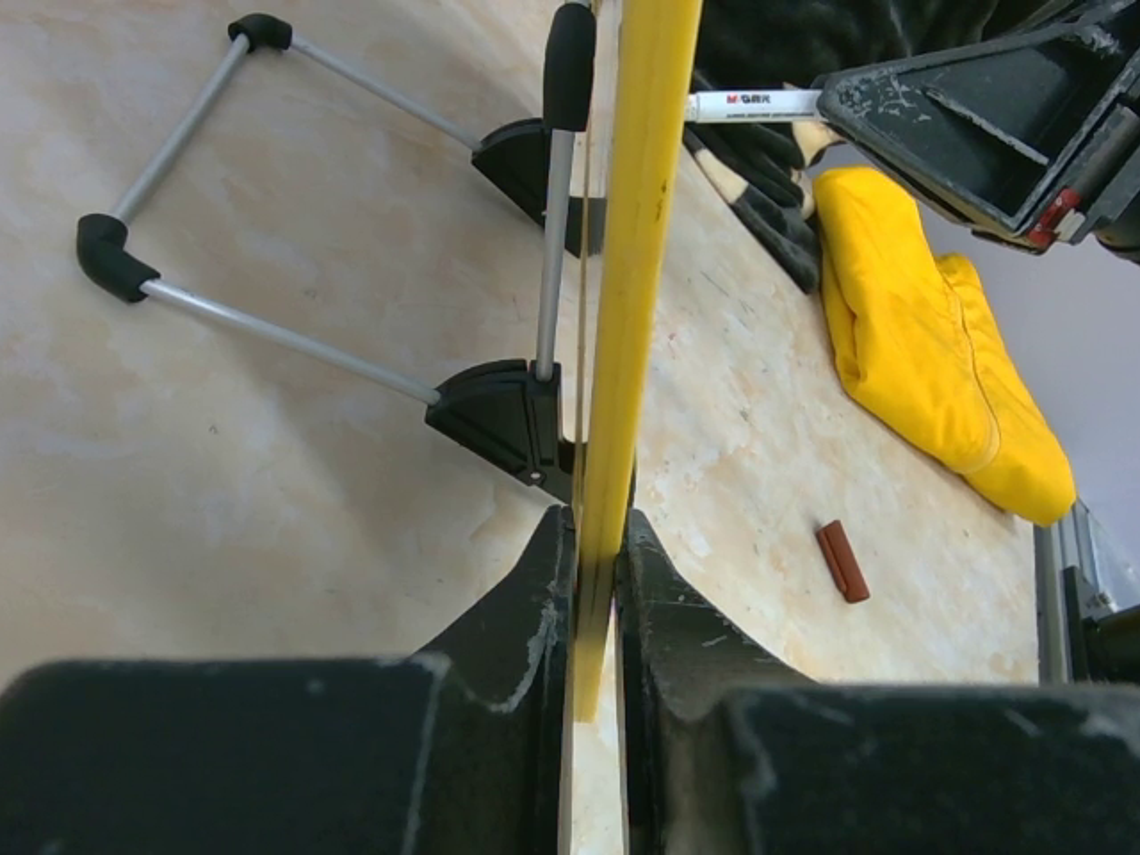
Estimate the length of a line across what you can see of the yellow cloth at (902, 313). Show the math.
Real span ≈ 29.7 cm
Endpoints: (832, 169), (994, 502)
Span in pixels = sqrt((994 - 832)^2 + (502 - 169)^2) = 370 px
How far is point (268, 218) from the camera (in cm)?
24.7
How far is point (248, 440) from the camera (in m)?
0.20
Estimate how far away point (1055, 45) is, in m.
0.25
